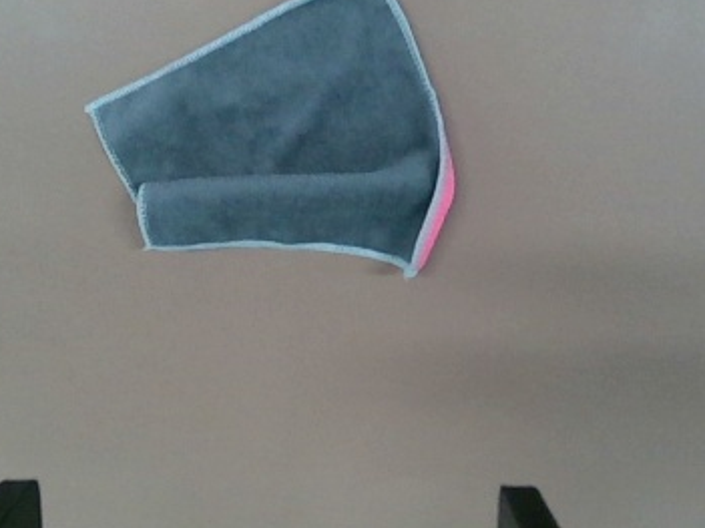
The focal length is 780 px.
Could you tell me the width of the towel located at column 284, row 147, in inches? Answer: 9.5
